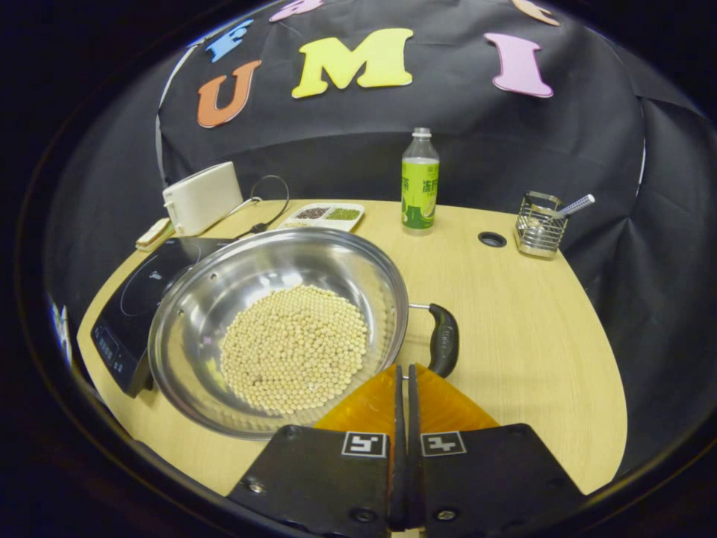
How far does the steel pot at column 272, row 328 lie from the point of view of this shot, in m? roughly 0.251 m
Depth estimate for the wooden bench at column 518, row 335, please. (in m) roughly 0.218 m
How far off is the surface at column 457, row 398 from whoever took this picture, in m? roughly 0.093 m
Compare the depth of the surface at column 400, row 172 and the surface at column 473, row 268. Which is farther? the surface at column 400, row 172
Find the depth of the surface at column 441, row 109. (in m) roughly 0.476 m
